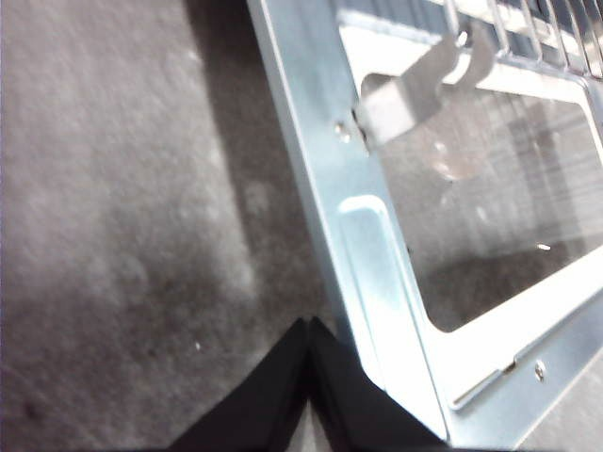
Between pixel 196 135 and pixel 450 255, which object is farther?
pixel 450 255

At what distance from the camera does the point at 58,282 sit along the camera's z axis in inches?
4.23

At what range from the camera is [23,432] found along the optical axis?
0.10m

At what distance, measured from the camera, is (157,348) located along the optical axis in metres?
0.12

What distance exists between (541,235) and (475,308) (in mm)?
101

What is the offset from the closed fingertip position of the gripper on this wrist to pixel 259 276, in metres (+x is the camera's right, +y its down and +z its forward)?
(-0.017, -0.013, 0.020)

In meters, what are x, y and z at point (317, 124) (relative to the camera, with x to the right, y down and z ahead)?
(0.003, -0.028, 0.115)

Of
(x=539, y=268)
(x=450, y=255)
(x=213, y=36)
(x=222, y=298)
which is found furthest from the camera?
(x=539, y=268)

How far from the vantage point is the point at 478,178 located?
250mm

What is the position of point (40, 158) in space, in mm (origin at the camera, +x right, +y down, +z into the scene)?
(-70, -18, 112)

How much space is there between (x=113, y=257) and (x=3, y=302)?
26 millimetres

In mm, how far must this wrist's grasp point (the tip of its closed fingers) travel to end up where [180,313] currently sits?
38

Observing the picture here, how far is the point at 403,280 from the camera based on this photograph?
12.1cm

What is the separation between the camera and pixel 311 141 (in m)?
0.11

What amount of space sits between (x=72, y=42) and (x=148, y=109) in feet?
0.09

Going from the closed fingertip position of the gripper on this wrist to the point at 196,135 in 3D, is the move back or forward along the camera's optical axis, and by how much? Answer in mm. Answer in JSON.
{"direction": "forward", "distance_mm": 19}

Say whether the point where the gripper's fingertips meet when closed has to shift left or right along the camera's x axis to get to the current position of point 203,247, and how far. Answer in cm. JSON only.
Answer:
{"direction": "left", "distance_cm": 3.4}

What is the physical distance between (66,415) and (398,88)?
11.7cm

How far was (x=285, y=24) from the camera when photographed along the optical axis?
0.388 ft

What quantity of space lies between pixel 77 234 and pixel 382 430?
3.55 inches

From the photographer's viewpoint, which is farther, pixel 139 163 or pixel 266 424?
pixel 139 163

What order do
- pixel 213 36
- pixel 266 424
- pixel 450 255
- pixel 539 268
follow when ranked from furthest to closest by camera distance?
pixel 539 268, pixel 450 255, pixel 213 36, pixel 266 424

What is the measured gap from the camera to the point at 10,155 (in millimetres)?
108

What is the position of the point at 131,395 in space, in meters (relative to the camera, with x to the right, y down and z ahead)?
(-0.046, 0.044, 0.111)

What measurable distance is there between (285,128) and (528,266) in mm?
208

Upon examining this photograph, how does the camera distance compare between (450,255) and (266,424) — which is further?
(450,255)

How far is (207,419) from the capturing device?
0.08 metres
